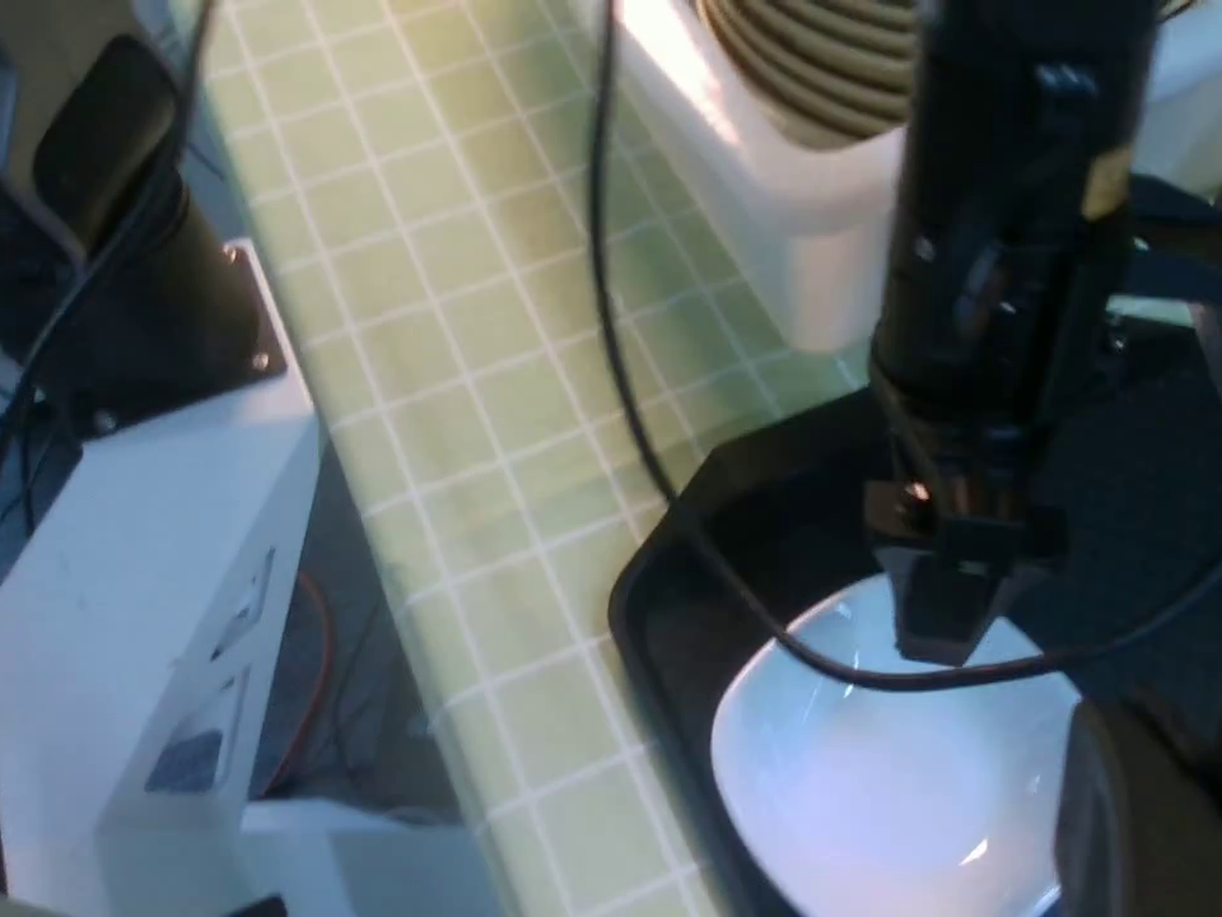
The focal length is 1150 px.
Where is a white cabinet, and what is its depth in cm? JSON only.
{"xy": [105, 613], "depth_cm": 50.9}
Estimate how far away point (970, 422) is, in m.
0.313
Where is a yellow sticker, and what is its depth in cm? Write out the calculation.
Position in the image: (1106, 184)
Edge pixels: (1101, 216), (1113, 149)
Size in the image = √((1113 - 1101)² + (216 - 149)²) = 68 px
Real size ≈ 1.6 cm
Depth = focal length × real size / size in the image = 1150 × 1.6 / 68 = 27.1 cm
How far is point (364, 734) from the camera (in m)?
1.130
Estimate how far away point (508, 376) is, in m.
0.517
